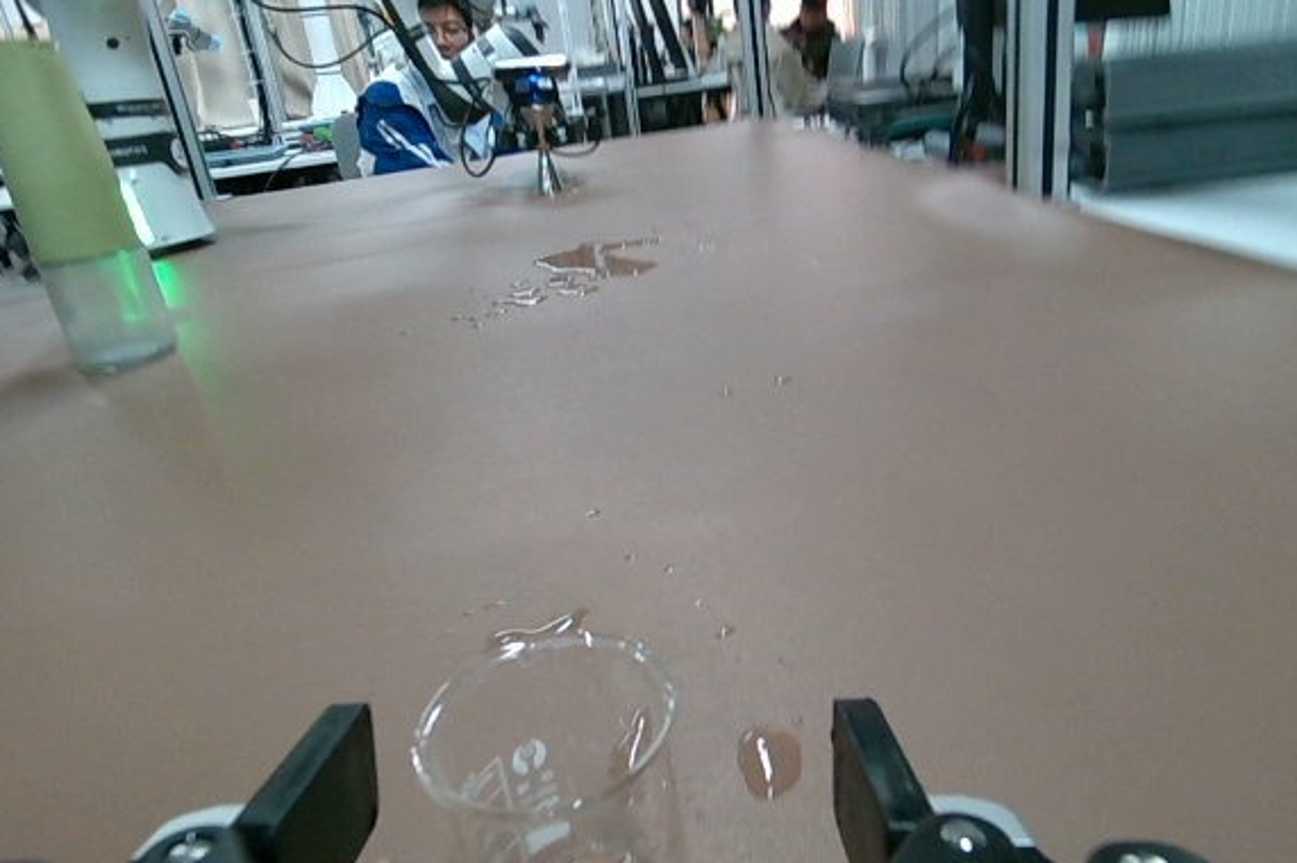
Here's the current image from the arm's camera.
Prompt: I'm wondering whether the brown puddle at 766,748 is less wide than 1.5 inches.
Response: Yes.

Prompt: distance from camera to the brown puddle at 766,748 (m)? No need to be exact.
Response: Approximately 0.23 meters.

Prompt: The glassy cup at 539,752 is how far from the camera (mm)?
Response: Approximately 242 millimeters.

